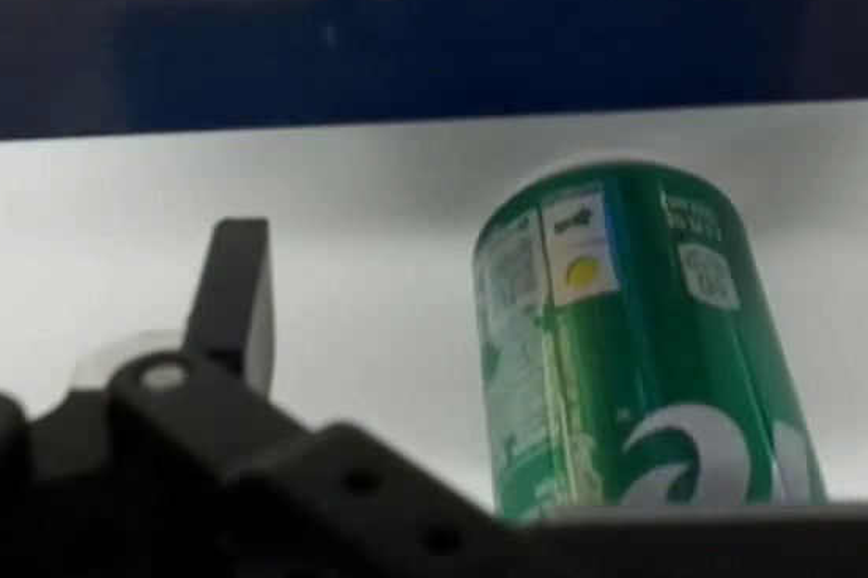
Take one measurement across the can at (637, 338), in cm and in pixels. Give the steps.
Real size ≈ 5.3 cm
Opposite edges: (479, 351), (774, 327)
Size in pixels = sqrt((774 - 479)^2 + (351 - 327)^2) = 296 px
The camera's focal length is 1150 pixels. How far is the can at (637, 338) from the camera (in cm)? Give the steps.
Distance from the camera = focal length * real size / size in pixels = 1150 * 5.3 / 296 = 20.6 cm
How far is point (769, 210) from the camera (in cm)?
24.1
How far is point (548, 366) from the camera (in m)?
0.199
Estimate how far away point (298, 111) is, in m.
0.229
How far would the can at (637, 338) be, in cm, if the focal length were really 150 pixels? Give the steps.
Distance from the camera = focal length * real size / size in pixels = 150 * 5.3 / 296 = 2.7 cm
